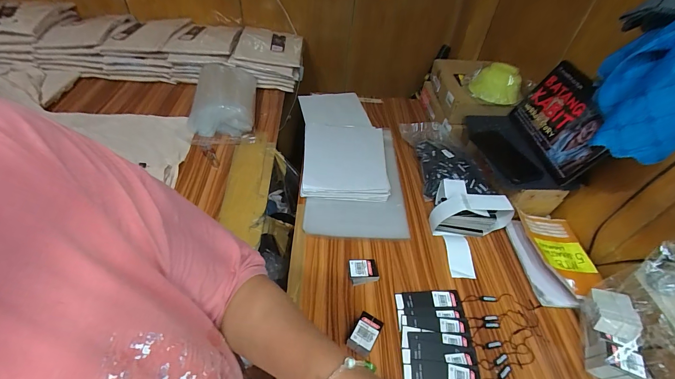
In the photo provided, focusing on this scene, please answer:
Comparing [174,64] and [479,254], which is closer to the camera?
[479,254]

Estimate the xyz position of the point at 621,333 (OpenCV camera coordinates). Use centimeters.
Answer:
(45.3, 23.0, 48.7)

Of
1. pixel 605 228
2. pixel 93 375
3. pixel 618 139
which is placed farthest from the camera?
pixel 605 228

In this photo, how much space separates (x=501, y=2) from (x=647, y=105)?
784 mm

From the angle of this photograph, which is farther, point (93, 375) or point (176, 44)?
point (176, 44)

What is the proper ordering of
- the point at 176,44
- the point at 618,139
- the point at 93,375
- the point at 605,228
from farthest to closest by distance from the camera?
the point at 176,44 → the point at 605,228 → the point at 618,139 → the point at 93,375

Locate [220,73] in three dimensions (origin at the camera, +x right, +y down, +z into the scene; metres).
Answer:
(-0.369, -0.366, 0.961)

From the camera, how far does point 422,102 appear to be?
106.3 cm

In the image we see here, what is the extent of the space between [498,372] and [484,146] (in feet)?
1.732

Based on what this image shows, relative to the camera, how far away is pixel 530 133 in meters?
0.747

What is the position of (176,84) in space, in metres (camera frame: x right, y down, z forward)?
(-0.548, -0.359, 1.039)

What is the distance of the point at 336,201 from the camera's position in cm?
73.6

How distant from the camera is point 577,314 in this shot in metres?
0.566

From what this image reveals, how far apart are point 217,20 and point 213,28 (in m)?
0.130

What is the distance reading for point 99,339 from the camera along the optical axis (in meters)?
0.174

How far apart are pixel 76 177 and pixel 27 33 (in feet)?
3.971

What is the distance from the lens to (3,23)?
0.938 meters

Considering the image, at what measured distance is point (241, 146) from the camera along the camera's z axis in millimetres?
839

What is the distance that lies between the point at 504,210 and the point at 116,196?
0.665 metres

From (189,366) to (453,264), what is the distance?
53.6 cm

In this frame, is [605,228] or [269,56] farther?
[269,56]

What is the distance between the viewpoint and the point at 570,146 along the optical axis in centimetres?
65.3

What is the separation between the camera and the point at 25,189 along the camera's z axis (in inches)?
6.18
